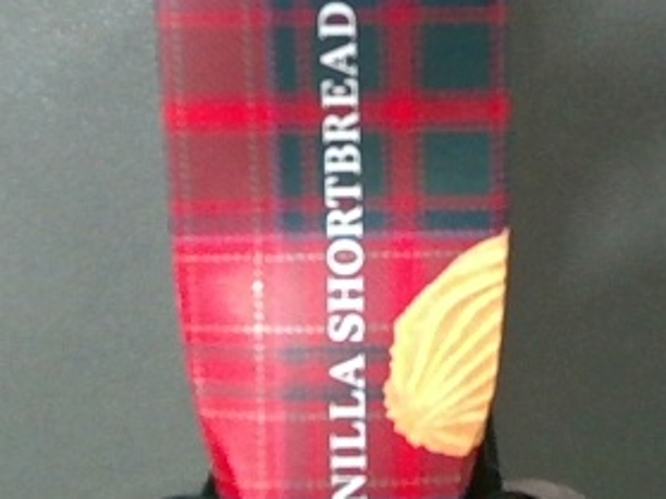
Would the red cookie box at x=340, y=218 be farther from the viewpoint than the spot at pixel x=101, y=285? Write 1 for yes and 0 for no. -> 0
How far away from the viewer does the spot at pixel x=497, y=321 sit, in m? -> 0.110 m or so.
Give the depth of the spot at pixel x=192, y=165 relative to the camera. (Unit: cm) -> Somewhere near 10.9 cm.
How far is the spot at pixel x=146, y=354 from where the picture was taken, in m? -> Roughly 0.232 m.
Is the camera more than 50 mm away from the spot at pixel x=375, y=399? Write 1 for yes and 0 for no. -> 1
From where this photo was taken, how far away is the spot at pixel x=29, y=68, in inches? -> It's roughly 8.5 in from the lens.
